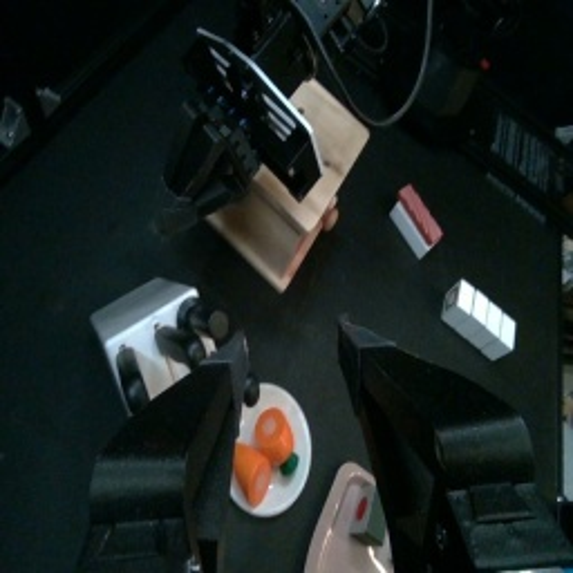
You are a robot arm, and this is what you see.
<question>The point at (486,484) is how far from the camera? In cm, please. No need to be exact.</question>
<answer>The depth is 7 cm.</answer>
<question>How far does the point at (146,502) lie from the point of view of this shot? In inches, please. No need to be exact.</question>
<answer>3 in from the camera.</answer>
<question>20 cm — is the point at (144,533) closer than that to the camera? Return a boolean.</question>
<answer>True</answer>
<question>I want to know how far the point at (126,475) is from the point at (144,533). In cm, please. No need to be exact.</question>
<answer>roughly 1 cm</answer>
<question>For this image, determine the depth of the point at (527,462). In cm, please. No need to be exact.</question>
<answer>Around 7 cm.</answer>
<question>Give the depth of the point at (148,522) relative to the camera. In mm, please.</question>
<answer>I'd say 69 mm.</answer>
